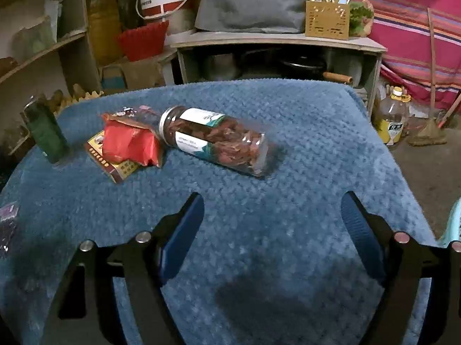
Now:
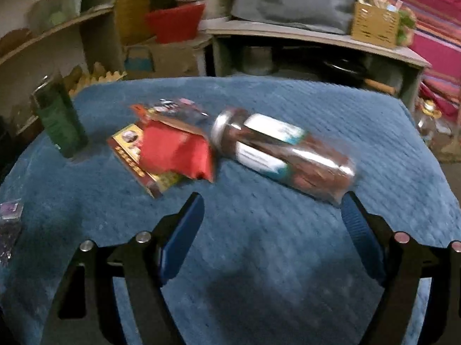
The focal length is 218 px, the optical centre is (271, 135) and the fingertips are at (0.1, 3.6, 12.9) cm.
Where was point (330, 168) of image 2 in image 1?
[244, 143]
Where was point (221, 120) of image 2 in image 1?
[164, 116]
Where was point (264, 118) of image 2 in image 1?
[196, 110]
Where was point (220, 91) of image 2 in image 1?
[174, 96]
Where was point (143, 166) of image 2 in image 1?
[106, 158]
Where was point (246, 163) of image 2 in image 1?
[183, 148]
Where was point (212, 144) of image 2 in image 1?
[159, 137]
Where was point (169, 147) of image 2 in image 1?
[124, 140]
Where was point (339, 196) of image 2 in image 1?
[256, 167]
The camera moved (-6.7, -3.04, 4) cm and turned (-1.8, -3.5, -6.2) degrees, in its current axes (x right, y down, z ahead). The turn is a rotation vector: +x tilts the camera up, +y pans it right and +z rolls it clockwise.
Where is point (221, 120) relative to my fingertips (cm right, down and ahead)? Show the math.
Match in image 1: (164, 116)
Lens distortion: too large to triangulate
Depth ≈ 22.6 cm
Right of the camera = (x − centre x) × depth / focal length = (221 − 271) × 22.6 / 218 = -5.2 cm
Down from the camera = (y − centre y) × depth / focal length = (120 − 135) × 22.6 / 218 = -1.6 cm
From the fingertips = (right, down, depth) − fingertips = (-5.2, -1.6, 22.6) − (0.1, 3.6, 12.9) = (-5.3, -5.2, 9.7) cm
If I closed now, would that point be between the fingertips? no
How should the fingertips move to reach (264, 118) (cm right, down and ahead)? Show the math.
Match in image 1: (196, 110)
Lens distortion: too large to triangulate
Depth ≈ 22.0 cm
Right of the camera = (x − centre x) × depth / focal length = (264 − 271) × 22.0 / 218 = -0.7 cm
Down from the camera = (y − centre y) × depth / focal length = (118 − 135) × 22.0 / 218 = -1.7 cm
From the fingertips = (right, down, depth) − fingertips = (-0.7, -1.7, 22.0) − (0.1, 3.6, 12.9) = (-0.8, -5.3, 9.1) cm
If I closed now, would that point be between the fingertips? no
